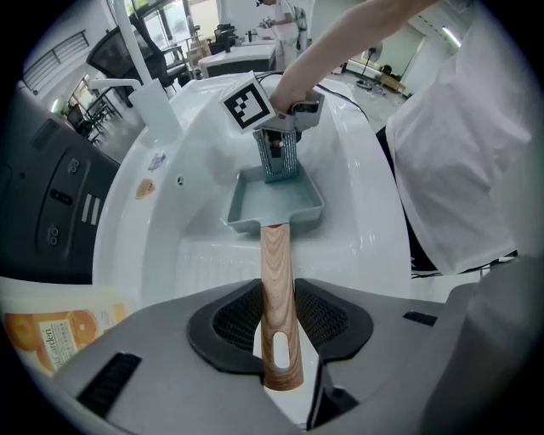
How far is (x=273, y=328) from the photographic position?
90 millimetres

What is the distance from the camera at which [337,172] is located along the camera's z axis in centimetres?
19.1

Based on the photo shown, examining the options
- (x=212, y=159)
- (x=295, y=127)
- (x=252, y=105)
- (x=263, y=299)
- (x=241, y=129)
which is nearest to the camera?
(x=263, y=299)

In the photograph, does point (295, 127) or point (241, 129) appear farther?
point (295, 127)

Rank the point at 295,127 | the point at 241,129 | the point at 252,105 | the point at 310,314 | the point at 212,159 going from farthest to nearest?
1. the point at 212,159
2. the point at 295,127
3. the point at 241,129
4. the point at 252,105
5. the point at 310,314

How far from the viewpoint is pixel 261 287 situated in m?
0.10

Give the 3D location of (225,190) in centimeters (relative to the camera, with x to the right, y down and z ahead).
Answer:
(-11.8, -6.6, 29.5)

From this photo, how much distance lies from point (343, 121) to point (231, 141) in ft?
0.97

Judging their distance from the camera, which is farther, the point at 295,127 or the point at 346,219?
the point at 295,127

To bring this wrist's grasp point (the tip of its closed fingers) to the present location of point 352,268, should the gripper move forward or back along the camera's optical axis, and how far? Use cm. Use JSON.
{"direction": "forward", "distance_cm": 2.5}

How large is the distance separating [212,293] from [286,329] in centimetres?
7.0

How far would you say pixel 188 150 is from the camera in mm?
202

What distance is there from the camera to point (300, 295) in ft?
0.29

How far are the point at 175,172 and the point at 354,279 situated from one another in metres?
0.31

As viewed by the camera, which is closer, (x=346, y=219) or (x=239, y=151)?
(x=346, y=219)

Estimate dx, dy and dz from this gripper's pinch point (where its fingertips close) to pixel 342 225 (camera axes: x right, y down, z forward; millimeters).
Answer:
(86, -43, 54)

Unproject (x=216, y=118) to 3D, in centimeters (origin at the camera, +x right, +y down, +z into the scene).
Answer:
(-15.0, -25.6, 26.4)

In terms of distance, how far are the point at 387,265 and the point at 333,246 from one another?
7.1 centimetres

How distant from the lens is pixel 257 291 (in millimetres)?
92

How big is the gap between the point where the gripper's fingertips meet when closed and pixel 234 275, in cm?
8.6

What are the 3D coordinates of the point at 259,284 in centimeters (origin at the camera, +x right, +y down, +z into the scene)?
(-1.2, 5.4, 9.7)

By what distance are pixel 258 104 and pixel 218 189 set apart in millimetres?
212

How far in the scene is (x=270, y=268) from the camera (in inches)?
4.35

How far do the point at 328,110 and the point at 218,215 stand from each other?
322mm

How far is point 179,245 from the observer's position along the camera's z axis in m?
0.18

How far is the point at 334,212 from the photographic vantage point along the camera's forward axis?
0.18 metres

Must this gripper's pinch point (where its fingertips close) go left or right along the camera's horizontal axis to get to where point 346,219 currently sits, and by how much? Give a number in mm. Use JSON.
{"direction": "right", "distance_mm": 90}
